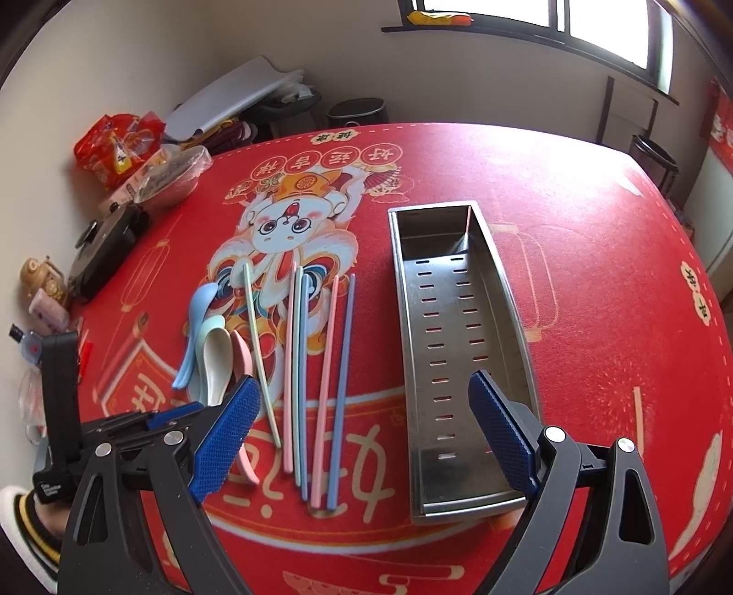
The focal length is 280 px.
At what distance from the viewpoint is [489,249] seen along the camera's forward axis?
23.8 centimetres

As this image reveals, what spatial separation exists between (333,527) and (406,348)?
0.513 ft

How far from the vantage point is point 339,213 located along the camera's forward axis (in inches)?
14.16

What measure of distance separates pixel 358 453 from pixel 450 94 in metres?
1.294

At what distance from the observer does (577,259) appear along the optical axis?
0.258 m

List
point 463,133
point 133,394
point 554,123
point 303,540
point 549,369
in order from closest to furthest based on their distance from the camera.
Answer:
1. point 303,540
2. point 549,369
3. point 133,394
4. point 463,133
5. point 554,123

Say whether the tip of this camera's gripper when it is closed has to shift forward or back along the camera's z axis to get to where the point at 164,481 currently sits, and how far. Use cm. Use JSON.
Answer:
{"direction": "back", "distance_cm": 7.7}

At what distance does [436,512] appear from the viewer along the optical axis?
138mm

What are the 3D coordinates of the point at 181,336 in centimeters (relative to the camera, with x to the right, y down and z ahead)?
(-22.4, 4.0, 29.9)

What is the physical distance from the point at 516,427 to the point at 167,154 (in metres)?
0.977

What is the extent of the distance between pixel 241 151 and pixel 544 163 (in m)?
0.648

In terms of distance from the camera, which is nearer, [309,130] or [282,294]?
[282,294]

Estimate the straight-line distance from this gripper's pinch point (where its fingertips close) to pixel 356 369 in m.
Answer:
0.116

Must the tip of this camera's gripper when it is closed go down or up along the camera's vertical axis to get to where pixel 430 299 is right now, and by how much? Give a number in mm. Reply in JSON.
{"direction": "up", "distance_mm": 41}

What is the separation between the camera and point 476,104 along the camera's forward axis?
0.927 meters

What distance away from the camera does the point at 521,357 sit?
0.182 metres

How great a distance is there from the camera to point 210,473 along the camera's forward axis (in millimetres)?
70

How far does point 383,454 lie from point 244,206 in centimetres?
41.4

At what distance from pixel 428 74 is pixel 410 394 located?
48.78 inches

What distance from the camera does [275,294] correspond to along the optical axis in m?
0.305

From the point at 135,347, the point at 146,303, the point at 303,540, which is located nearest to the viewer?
the point at 303,540

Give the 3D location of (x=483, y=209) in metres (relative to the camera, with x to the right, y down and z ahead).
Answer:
(0.154, -0.119, 0.321)

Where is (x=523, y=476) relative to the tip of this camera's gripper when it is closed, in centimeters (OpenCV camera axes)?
(4.9, 1.6, -6.5)

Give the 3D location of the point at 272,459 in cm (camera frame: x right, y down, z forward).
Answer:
(-7.6, 13.4, 20.9)

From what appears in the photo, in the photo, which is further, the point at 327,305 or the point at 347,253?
the point at 347,253

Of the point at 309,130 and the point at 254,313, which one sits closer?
the point at 254,313

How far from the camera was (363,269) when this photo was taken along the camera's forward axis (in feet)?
0.988
